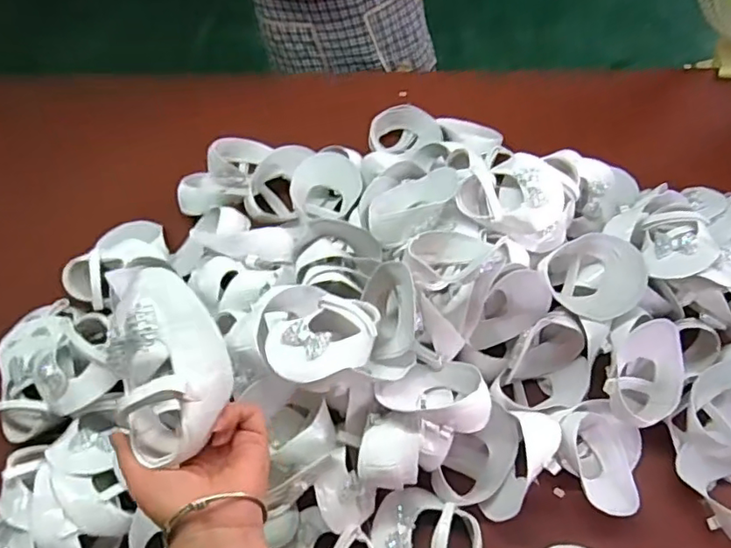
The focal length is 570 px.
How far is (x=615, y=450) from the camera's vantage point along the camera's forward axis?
69.8 centimetres

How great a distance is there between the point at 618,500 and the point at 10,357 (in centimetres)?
85.3

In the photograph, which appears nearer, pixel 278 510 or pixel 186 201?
pixel 278 510

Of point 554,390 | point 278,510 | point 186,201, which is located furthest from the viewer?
point 186,201

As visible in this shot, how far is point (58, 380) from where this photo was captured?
2.677 ft

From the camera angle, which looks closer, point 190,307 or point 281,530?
point 190,307

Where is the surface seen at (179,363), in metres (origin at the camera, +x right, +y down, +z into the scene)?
(-0.131, 0.068, 0.435)

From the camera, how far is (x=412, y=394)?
695 mm

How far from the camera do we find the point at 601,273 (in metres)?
0.75

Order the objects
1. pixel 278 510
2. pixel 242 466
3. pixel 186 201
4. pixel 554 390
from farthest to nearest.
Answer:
pixel 186 201 → pixel 554 390 → pixel 278 510 → pixel 242 466

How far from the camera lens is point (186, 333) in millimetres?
442

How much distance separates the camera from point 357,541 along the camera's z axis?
684mm

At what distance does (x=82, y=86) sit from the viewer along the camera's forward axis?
139.3cm

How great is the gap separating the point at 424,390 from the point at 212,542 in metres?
0.37

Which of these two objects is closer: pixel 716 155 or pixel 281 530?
pixel 281 530

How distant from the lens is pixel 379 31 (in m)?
1.23

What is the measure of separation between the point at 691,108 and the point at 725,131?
10.5 centimetres

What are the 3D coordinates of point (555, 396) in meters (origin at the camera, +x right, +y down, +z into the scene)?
(0.264, 0.172, 0.741)

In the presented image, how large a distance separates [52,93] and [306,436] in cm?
105.3

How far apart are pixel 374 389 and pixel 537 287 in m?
0.26

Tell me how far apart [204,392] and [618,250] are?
0.56 m

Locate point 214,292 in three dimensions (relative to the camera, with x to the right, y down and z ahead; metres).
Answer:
(-0.200, 0.031, 0.823)

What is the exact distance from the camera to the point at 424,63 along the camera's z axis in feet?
4.34
